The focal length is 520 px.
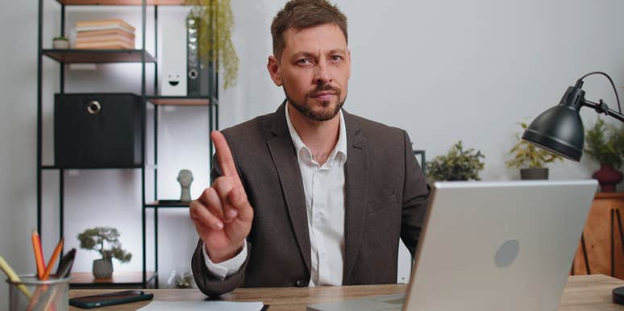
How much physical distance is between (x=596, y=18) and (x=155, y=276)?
3038 millimetres

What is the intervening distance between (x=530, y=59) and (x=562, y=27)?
29cm

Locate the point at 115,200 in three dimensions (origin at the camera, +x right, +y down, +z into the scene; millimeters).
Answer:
(-1128, 257, 3006)

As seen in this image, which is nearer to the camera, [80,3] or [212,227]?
[212,227]

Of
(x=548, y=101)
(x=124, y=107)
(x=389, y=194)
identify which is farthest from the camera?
(x=548, y=101)

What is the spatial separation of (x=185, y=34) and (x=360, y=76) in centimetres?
103

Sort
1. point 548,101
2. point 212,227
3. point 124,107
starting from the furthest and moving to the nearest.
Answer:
point 548,101 → point 124,107 → point 212,227

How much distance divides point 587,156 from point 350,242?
7.65 ft

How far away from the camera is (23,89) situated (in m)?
2.74

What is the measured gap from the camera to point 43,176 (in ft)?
9.76

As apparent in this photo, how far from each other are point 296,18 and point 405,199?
653 millimetres

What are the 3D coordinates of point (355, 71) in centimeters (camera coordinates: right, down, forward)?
(26, -50, 311)

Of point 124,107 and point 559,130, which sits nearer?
point 559,130

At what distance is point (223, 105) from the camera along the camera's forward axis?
302 cm

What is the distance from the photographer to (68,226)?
2990mm

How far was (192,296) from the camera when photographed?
3.74ft

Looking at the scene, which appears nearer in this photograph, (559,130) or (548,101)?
(559,130)

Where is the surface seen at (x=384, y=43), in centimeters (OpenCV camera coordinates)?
(43, -67, 312)

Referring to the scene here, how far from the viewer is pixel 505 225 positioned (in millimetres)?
790

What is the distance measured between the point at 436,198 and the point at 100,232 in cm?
242

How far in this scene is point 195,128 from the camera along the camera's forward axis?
3051mm

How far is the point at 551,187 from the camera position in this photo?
0.81 meters

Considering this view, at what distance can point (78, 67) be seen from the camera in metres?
3.01
